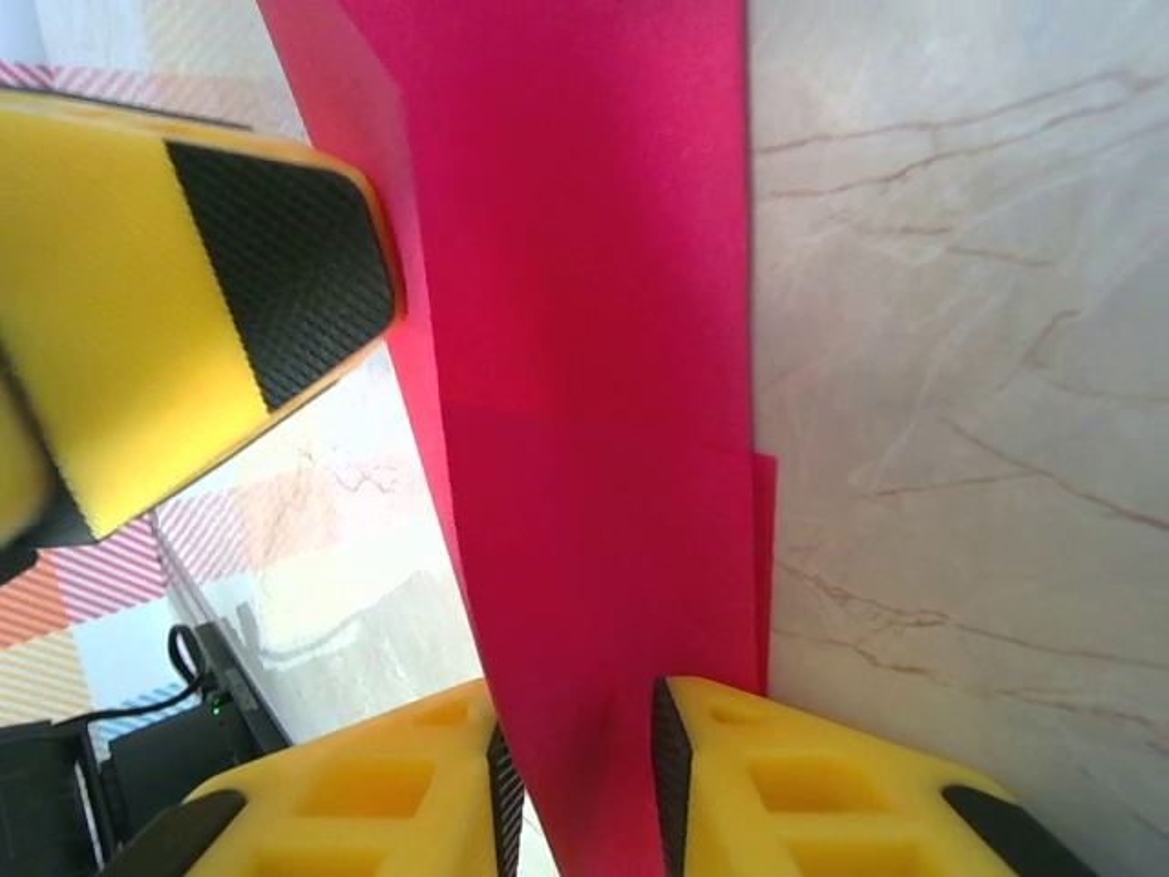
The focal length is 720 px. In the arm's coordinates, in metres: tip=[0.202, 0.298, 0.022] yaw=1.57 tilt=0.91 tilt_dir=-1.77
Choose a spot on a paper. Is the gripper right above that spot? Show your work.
Paper: at (570, 346)
Going straight down, the gripper lands at: (587, 712)
Offset right in the picture ≈ -0.001 m
Offset up in the picture ≈ 0.048 m
Picture right, in the arm's axes = (cos(yaw), sin(yaw)) = (cos(1.57), sin(1.57)) = (0.001, 1.000)
Picture up, in the arm's axes = (-sin(yaw), cos(yaw)) = (-1.000, 0.001)
Move = offset right × picture right + offset up × picture up = -0.001 × (0.001, 1.000) + 0.048 × (-1.000, 0.001) = (-0.048, -0.001) m
New position = tip + move = (0.202, 0.298) + (-0.048, -0.001) = (0.154, 0.297) m
Length of the move = √((-0.048)² + (-0.001)²) = 0.048 m
Lined up (within 0.02 m)? 0.048 ≥ 0.02, so no
